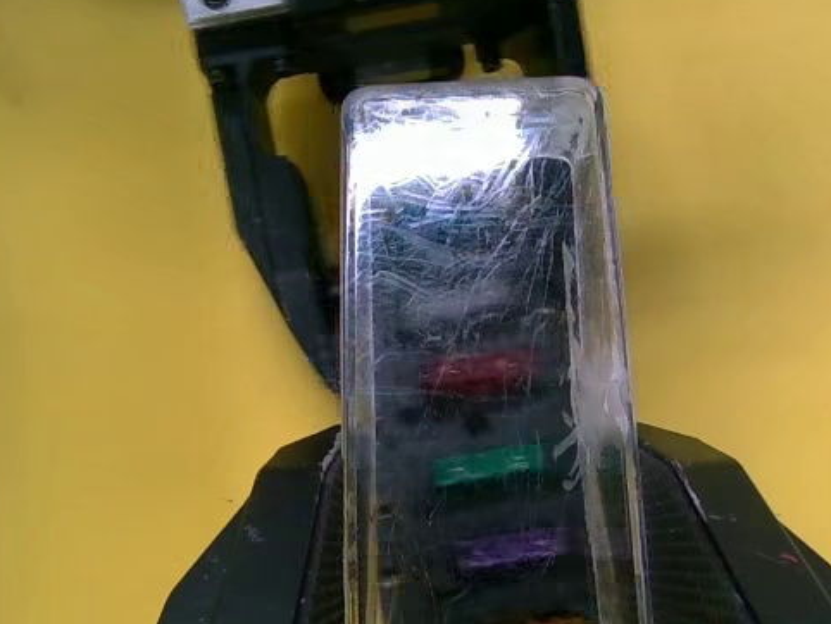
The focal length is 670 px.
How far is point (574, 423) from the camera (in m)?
0.095
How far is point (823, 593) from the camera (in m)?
0.062
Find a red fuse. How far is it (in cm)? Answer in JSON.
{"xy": [474, 376], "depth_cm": 9.6}
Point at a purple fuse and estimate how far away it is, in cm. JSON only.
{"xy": [540, 545], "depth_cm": 9.3}
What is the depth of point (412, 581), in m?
0.093
